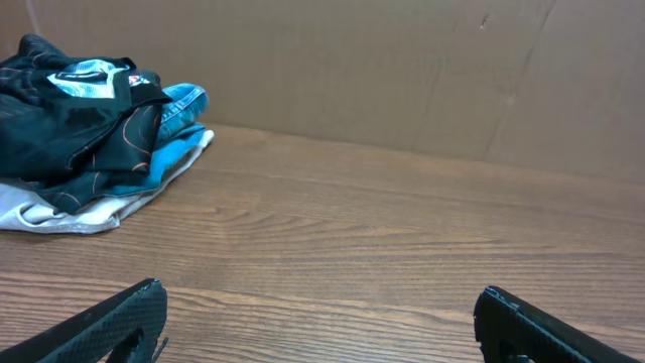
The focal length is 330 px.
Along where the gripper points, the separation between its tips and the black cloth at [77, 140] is 22.7 cm.
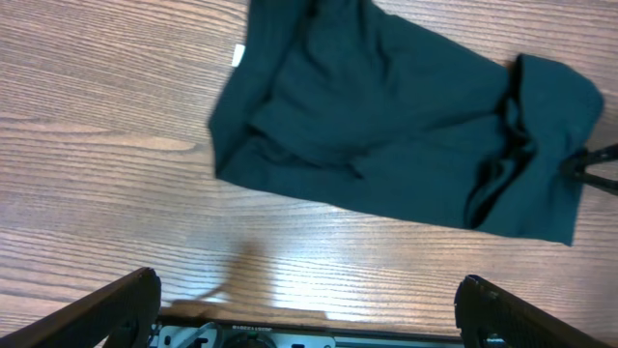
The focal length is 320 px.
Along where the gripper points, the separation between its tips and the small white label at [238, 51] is 30.8 cm.
